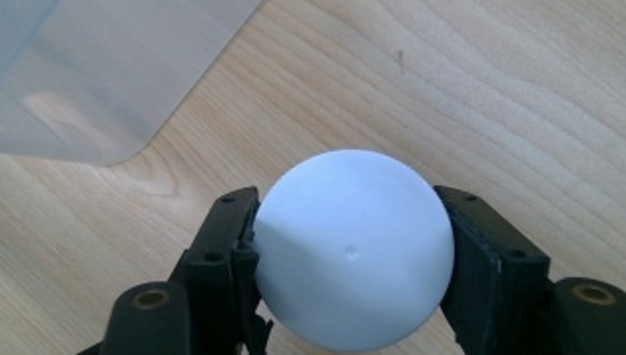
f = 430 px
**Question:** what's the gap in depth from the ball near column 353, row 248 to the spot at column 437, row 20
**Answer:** About 94 millimeters.

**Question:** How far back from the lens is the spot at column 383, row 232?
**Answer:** About 85 millimeters.

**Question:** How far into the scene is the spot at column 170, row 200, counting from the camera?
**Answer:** About 182 millimeters.

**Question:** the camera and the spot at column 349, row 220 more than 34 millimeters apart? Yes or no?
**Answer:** Yes.

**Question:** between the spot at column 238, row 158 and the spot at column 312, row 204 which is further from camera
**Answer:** The spot at column 238, row 158.

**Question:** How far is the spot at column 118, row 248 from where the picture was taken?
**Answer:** About 182 millimeters.

